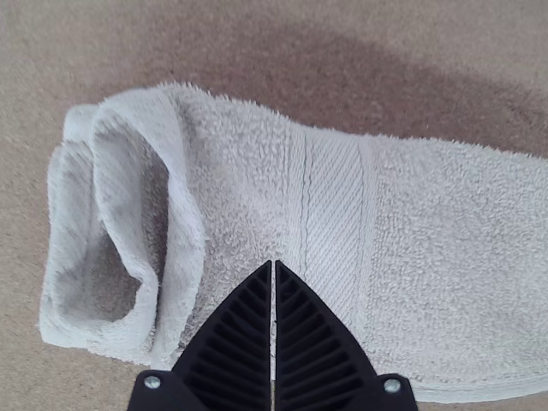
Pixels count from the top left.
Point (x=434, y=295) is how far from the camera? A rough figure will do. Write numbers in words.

seven inches

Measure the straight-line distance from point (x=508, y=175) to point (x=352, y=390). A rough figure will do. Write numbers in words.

five inches

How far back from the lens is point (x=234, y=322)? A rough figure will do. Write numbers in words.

five inches

